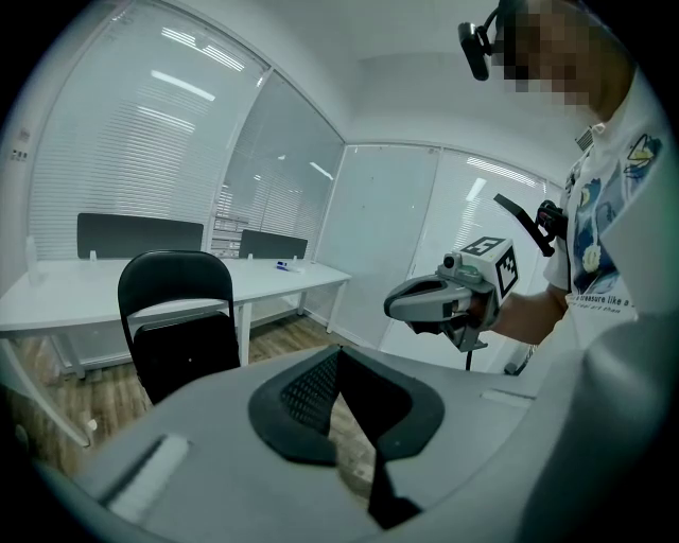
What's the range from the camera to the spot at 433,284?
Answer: Roughly 20 centimetres.
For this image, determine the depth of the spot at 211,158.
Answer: Roughly 76 centimetres.
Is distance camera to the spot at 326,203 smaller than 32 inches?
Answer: Nope.
